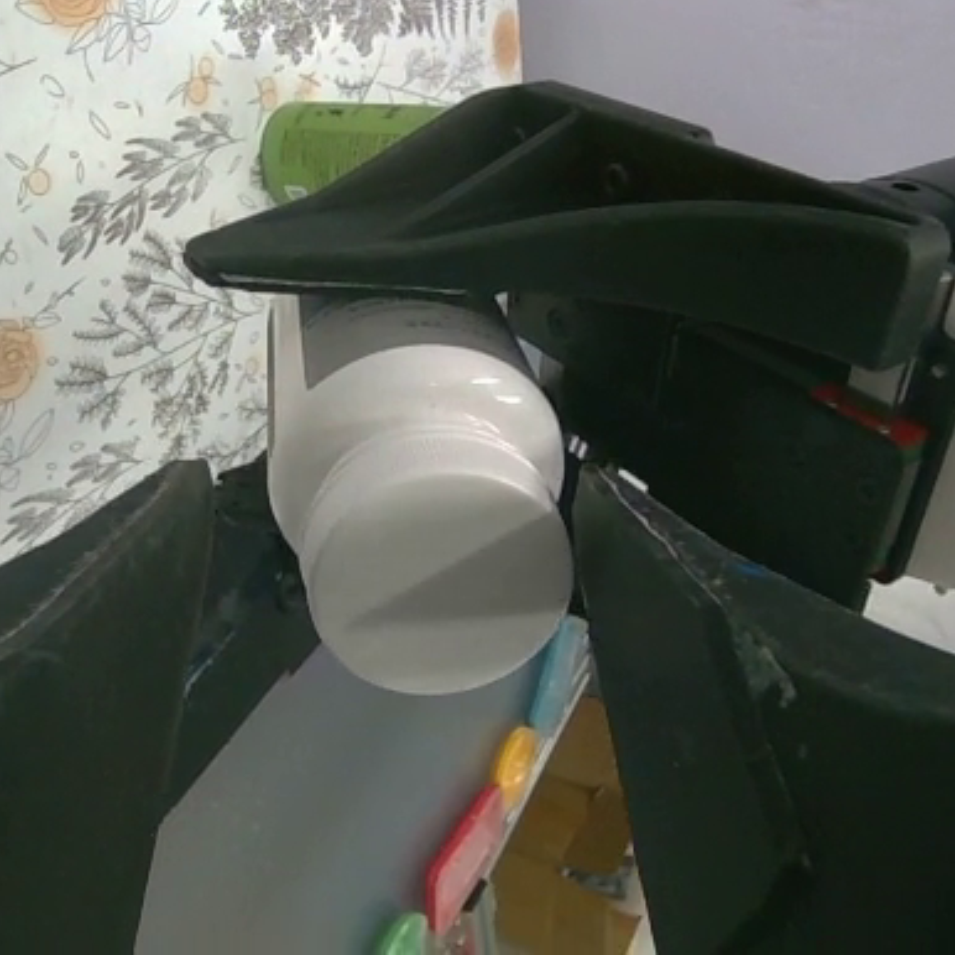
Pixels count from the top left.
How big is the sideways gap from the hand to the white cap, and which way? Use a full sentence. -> The side offset from the fingertips to the white cap works out to 0.6cm right.
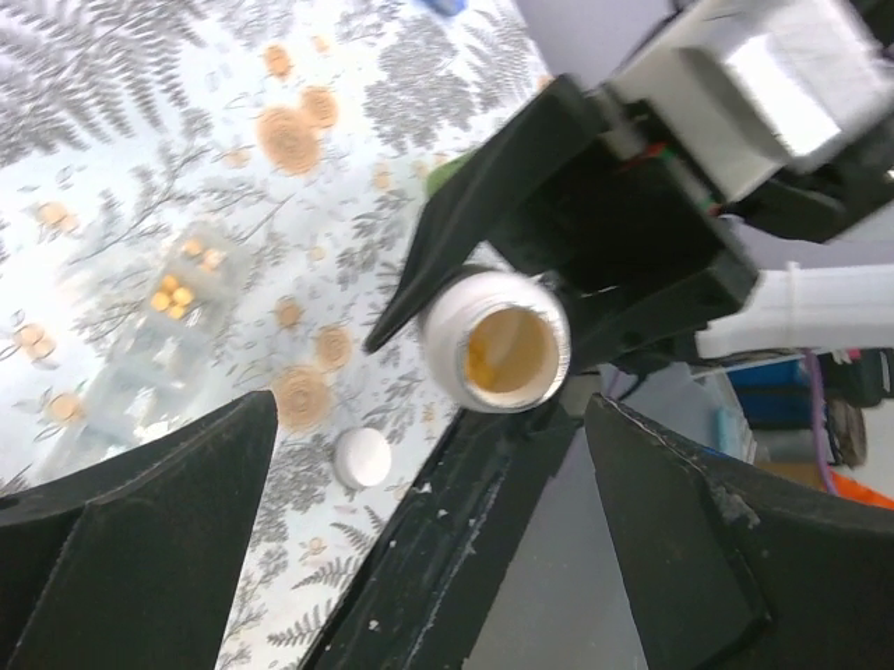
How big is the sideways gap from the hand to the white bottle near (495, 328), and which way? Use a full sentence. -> The side offset from the fingertips to the white bottle near (495, 328) works out to 2.1cm right.
